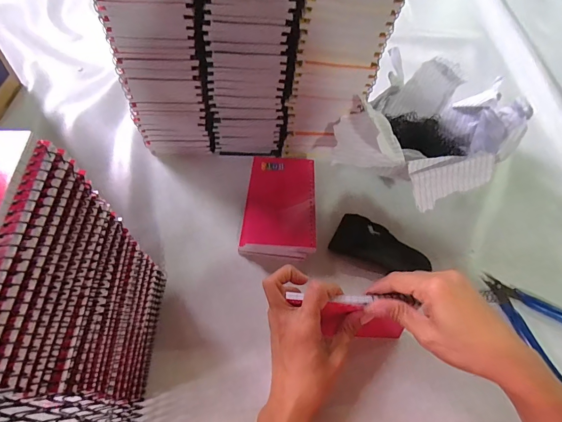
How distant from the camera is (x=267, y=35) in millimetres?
371

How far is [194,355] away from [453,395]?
0.27m

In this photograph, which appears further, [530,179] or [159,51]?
[530,179]

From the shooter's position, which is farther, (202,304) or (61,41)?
(61,41)

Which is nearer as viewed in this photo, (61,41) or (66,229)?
(66,229)

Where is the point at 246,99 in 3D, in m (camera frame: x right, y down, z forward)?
(-0.042, -0.135, 0.437)

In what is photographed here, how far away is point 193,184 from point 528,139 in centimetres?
52.9

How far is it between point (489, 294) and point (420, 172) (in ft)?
0.55

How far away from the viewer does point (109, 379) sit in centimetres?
28.1

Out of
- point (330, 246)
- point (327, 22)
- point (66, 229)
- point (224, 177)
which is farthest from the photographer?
point (224, 177)

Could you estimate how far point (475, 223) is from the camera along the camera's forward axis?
1.577ft

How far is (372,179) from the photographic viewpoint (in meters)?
0.51

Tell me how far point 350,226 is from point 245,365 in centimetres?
20.5

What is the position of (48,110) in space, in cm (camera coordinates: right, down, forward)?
(-34.1, -14.7, 52.8)

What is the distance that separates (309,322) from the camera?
314 millimetres

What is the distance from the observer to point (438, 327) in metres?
0.28

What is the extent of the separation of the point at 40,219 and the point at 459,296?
29.4cm

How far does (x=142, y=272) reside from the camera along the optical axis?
0.34m

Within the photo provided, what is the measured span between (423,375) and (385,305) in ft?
0.39

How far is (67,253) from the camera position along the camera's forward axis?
21.9 cm

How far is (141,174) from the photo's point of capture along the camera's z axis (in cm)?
49.6

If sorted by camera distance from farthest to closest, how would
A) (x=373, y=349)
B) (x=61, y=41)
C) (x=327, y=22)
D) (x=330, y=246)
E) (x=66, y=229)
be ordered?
(x=61, y=41) → (x=330, y=246) → (x=373, y=349) → (x=327, y=22) → (x=66, y=229)

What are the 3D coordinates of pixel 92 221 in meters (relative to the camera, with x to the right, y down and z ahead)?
(-0.129, 0.007, 0.247)
